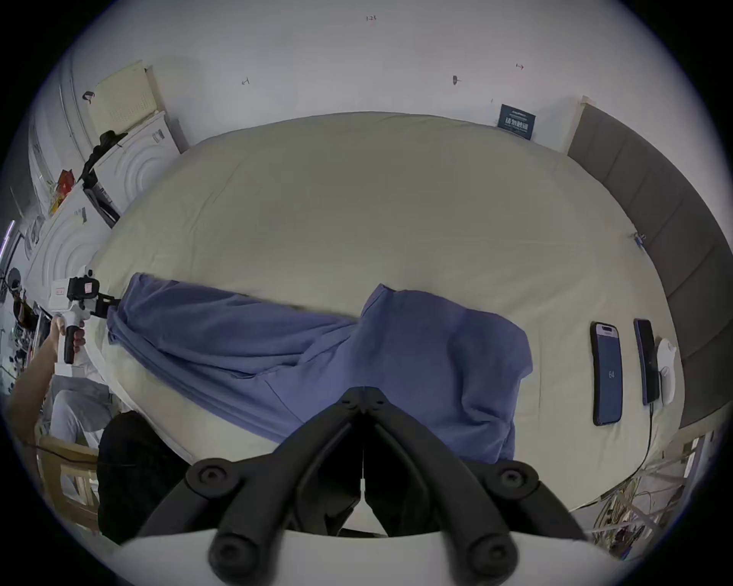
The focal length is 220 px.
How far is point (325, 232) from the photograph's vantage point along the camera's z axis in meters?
0.303

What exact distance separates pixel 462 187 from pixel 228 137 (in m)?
1.140

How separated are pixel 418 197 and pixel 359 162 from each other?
17.6 centimetres

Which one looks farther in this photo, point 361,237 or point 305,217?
point 305,217

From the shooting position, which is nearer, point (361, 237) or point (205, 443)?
point (205, 443)

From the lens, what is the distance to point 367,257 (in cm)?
27.5

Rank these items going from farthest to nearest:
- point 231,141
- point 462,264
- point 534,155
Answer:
point 231,141, point 534,155, point 462,264

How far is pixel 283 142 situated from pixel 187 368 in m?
0.674

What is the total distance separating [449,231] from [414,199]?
88 millimetres

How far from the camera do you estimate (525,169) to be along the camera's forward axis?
41.2 centimetres

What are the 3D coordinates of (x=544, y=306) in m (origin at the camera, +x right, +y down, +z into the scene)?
(0.235, 0.017, 0.223)

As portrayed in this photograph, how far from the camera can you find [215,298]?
0.802 ft

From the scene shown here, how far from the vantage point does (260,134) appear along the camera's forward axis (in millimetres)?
662

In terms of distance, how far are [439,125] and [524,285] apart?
675mm

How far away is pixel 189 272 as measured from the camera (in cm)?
28.4

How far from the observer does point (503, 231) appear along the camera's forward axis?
292mm

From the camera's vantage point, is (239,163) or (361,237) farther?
(239,163)

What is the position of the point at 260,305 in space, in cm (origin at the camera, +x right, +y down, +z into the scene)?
(-12.3, 1.4, 23.2)

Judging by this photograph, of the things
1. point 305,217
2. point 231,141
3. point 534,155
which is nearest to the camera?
point 305,217

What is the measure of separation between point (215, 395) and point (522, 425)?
330 millimetres

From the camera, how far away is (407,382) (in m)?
0.164

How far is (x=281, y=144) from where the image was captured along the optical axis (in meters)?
0.532

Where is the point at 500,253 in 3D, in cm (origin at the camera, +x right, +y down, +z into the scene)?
(19.1, -5.7, 26.9)
